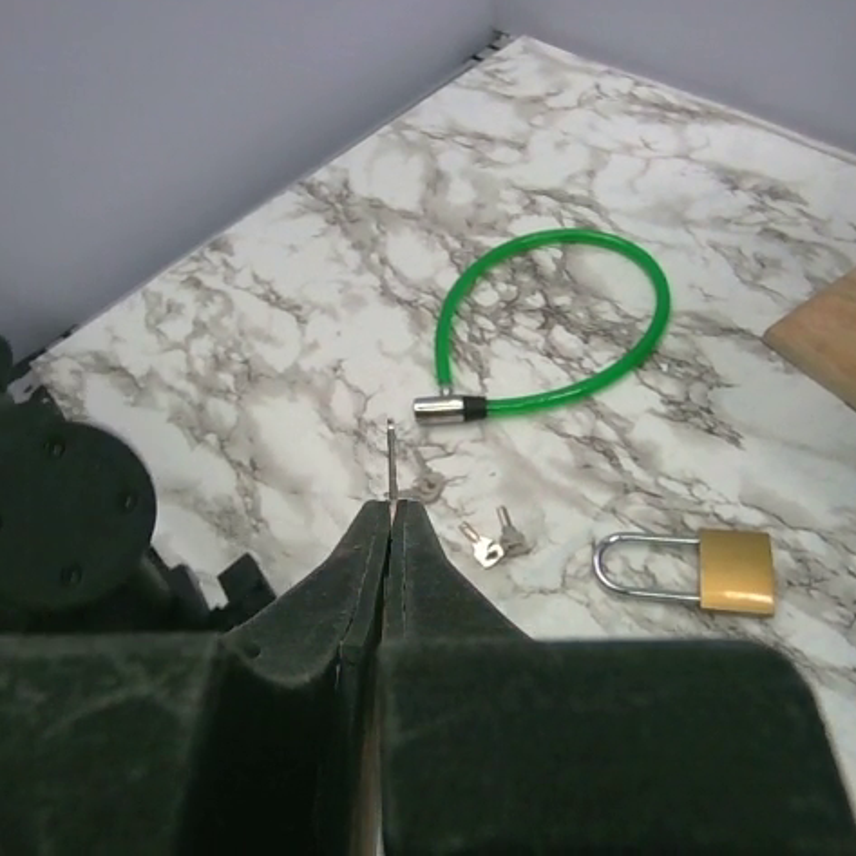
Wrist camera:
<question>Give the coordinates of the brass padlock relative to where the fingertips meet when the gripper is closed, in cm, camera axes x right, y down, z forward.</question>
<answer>(21.0, 6.8, 31.6)</answer>
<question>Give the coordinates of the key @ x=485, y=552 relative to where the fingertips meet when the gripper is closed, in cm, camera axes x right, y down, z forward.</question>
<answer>(5.0, 7.2, 36.2)</answer>
